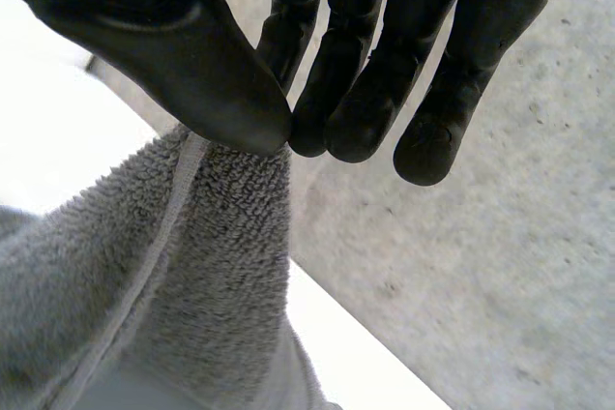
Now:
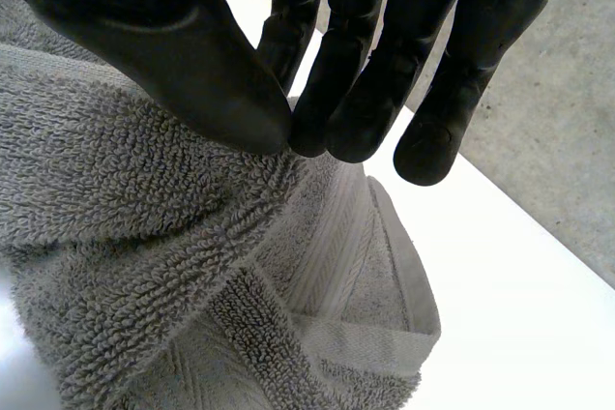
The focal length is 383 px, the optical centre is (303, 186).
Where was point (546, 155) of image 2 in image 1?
[449, 336]
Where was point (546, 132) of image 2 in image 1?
[446, 314]
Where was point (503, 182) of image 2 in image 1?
[413, 363]
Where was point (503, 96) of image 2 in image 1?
[404, 277]
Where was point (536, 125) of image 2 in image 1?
[436, 306]
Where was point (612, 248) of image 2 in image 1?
out of view
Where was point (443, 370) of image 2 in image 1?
out of view
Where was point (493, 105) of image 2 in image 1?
[396, 286]
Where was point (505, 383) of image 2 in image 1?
out of view
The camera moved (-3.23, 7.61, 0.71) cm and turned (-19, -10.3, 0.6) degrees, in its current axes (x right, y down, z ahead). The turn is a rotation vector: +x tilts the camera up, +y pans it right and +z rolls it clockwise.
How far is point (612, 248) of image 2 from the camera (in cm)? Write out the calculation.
Same point in image 1: out of view, so can't triangulate
Depth by eye ~ 52.0 cm
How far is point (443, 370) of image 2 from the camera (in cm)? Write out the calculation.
Same point in image 1: out of view, so can't triangulate
Depth by eye ~ 23.3 cm
